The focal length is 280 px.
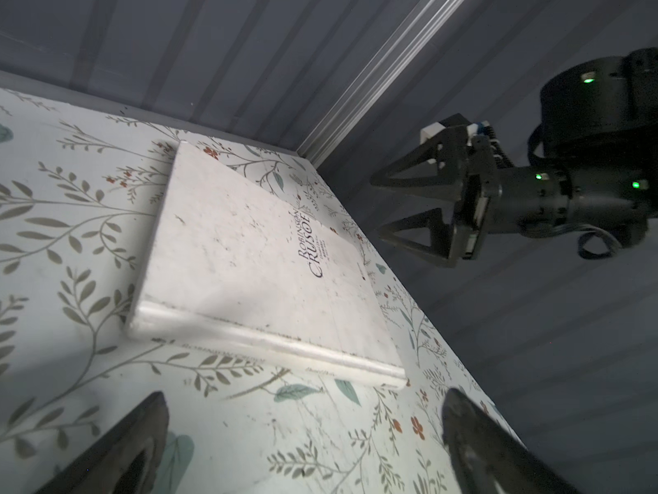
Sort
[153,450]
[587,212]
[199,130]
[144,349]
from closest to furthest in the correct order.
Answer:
1. [153,450]
2. [144,349]
3. [587,212]
4. [199,130]

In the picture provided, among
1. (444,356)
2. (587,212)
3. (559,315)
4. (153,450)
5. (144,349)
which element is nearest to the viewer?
(153,450)

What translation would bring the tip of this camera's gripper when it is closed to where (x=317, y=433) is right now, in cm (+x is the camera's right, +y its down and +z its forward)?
(0.2, 5.2, 7.0)

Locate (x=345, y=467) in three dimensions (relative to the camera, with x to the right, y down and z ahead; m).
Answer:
(0.009, 0.121, 0.165)

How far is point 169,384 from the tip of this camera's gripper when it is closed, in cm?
6.7

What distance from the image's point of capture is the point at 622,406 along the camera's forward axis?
42.1cm

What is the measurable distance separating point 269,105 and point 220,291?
0.303m

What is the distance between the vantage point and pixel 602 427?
1.421ft

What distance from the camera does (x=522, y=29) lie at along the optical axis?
15.80 inches

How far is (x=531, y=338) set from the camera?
44.9 centimetres

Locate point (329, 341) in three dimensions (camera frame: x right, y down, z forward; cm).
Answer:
(-0.1, 6.1, 19.3)

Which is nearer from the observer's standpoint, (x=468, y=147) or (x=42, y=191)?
(x=42, y=191)

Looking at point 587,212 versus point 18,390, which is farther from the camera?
point 587,212

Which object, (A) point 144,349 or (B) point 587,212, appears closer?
(A) point 144,349

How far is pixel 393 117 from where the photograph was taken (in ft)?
1.575

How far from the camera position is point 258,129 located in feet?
1.299

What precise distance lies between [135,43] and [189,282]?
0.659 feet

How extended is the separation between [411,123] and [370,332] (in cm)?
35.9

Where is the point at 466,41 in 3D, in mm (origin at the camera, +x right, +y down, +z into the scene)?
(199, -282, 427)

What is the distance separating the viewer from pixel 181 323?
12.1 cm

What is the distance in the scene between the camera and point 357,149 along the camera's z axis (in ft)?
1.681

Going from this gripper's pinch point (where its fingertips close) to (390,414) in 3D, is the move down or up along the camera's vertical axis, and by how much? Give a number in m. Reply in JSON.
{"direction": "down", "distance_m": 0.074}

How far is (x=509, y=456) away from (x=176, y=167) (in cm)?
20.8

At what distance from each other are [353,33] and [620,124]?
11.58 inches

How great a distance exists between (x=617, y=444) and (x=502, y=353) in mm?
171

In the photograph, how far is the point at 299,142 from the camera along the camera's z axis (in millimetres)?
506

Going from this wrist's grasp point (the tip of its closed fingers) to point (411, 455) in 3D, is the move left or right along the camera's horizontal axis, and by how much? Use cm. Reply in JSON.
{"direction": "right", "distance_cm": 7.1}
